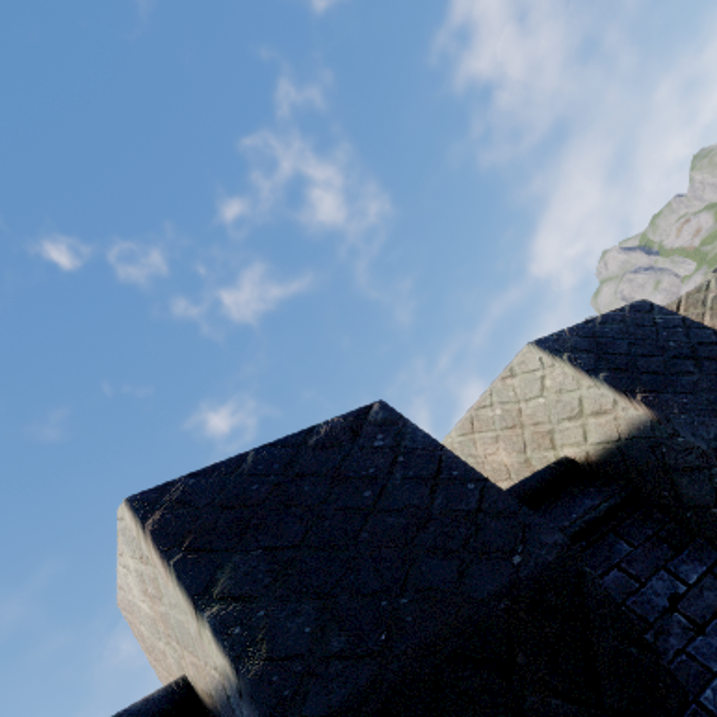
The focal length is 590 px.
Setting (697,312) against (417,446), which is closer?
(417,446)

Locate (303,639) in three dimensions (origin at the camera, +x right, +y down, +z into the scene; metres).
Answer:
(-0.17, 0.89, 1.76)

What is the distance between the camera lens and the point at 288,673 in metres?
1.66

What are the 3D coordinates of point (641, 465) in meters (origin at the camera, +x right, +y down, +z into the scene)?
(1.56, 0.61, 3.21)

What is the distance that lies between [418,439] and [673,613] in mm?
1432

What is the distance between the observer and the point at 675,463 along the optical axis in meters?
3.05

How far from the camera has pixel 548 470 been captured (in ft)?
11.3

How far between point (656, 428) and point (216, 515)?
7.57 feet

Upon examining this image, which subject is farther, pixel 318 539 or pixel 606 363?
pixel 606 363

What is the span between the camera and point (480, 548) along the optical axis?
7.08 feet

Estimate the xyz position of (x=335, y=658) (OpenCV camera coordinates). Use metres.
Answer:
(-0.07, 0.93, 1.71)

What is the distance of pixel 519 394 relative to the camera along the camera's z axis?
149 inches

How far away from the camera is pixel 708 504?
295cm

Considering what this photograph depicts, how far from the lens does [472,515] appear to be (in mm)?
2310

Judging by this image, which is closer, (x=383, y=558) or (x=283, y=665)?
(x=283, y=665)

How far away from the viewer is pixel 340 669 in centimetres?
168

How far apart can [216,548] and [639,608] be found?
1958mm

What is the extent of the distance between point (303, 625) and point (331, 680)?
0.69 feet

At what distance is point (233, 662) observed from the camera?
5.52 feet

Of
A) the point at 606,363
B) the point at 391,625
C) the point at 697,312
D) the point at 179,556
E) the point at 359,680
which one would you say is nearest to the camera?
the point at 359,680

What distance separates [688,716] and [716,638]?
0.47m

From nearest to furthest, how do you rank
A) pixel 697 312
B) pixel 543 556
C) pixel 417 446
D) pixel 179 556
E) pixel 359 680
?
pixel 359 680 < pixel 179 556 < pixel 543 556 < pixel 417 446 < pixel 697 312

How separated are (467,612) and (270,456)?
106cm
